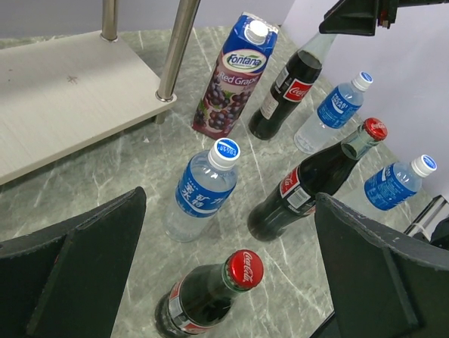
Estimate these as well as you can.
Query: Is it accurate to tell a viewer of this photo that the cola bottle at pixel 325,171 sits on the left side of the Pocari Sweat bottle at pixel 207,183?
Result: No
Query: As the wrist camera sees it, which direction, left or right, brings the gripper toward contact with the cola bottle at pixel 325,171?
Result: Right
